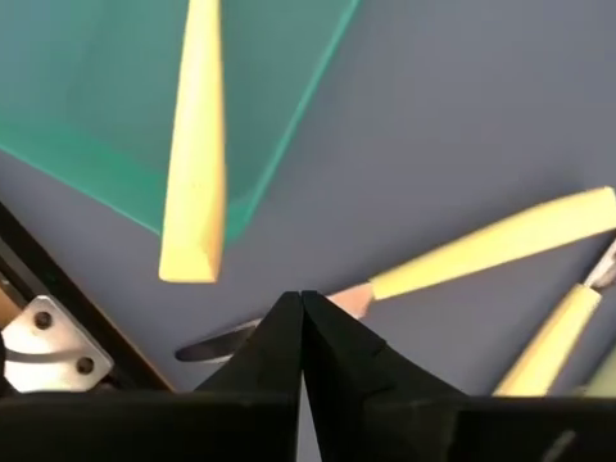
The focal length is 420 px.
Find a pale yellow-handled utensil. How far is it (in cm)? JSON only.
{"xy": [196, 177], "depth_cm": 14.1}
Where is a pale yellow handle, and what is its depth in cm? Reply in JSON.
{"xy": [533, 372], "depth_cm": 20.1}
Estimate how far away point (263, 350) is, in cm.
7.2
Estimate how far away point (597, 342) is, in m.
0.208
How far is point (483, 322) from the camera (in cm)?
21.4
